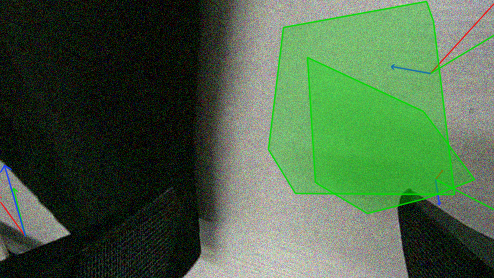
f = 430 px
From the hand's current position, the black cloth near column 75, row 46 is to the left.
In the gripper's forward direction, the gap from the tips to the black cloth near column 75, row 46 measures 9 cm.
